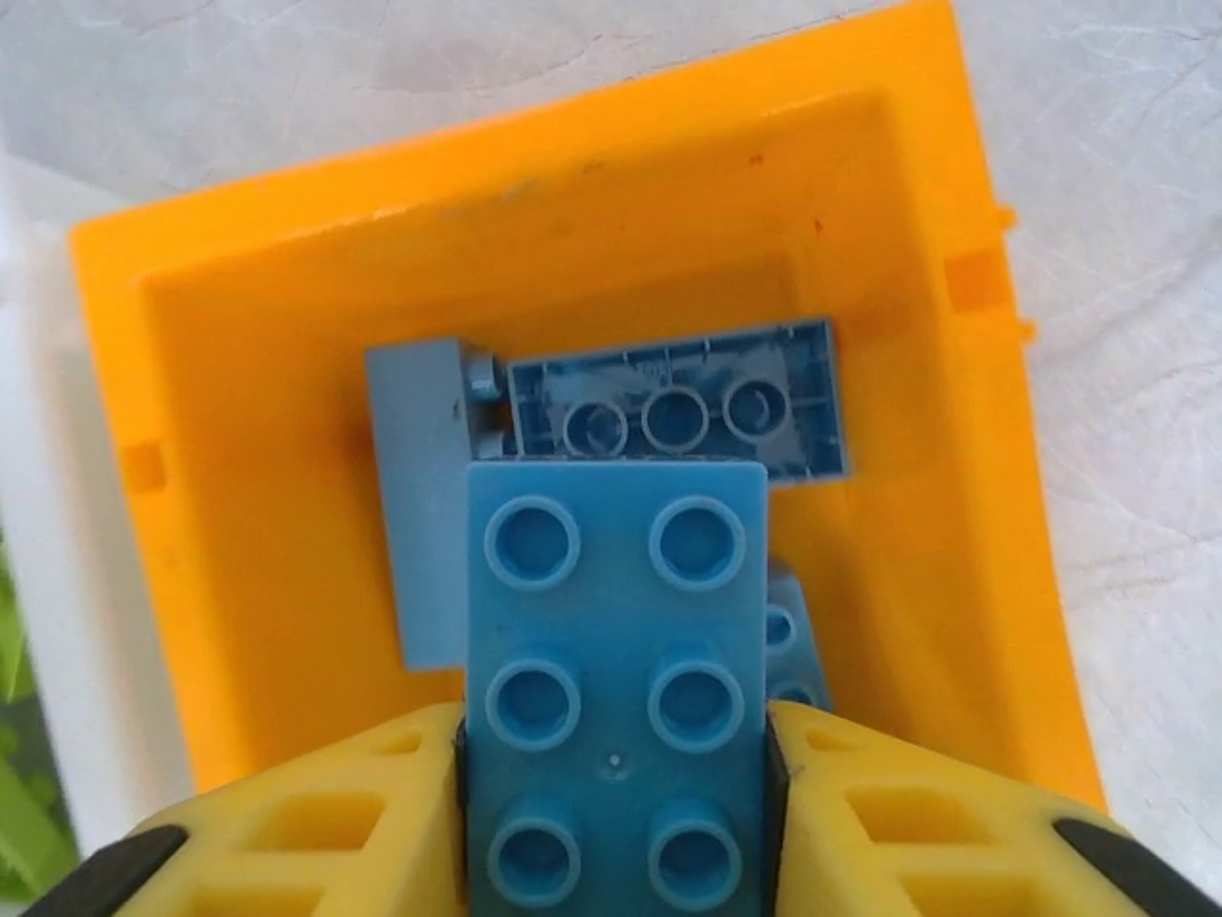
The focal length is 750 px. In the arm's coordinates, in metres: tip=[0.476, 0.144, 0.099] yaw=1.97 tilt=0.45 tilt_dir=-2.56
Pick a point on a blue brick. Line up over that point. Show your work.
Blue brick: at (615, 631)
Where the gripper would land: (614, 744)
Offset right in the picture ≈ 0.001 m
Offset up in the picture ≈ 0.018 m
Picture right, in the arm's axes = (cos(yaw), sin(yaw)) = (cos(1.97), sin(1.97)) = (-0.389, 0.921)
Picture up, in the arm's axes = (-sin(yaw), cos(yaw)) = (-0.921, -0.389)
Move = offset right × picture right + offset up × picture up = 0.001 × (-0.389, 0.921) + 0.018 × (-0.921, -0.389) = (-0.017, -0.006) m
New position = tip + move = (0.476, 0.144) + (-0.017, -0.006) = (0.459, 0.138) m
Distance to move = √((-0.017)² + (-0.006)²) = 0.018 m
Lined up already (within 0.02 m)? 0.018 < 0.02, so yes
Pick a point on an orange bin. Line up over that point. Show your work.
Orange bin: at (230, 383)
Where the gripper would land: (614, 744)
Offset right in the picture ≈ -0.059 m
Offset up in the picture ≈ 0.048 m
Picture right, in the arm's axes = (cos(yaw), sin(yaw)) = (cos(1.97), sin(1.97)) = (-0.389, 0.921)
Picture up, in the arm's axes = (-sin(yaw), cos(yaw)) = (-0.921, -0.389)
Move = offset right × picture right + offset up × picture up = -0.059 × (-0.389, 0.921) + 0.048 × (-0.921, -0.389) = (-0.021, -0.073) m
New position = tip + move = (0.476, 0.144) + (-0.021, -0.073) = (0.455, 0.071) m
Distance to move = √((-0.021)² + (-0.073)²) = 0.076 m
Lined up already (within 0.02 m)? 0.076 ≥ 0.02, so no
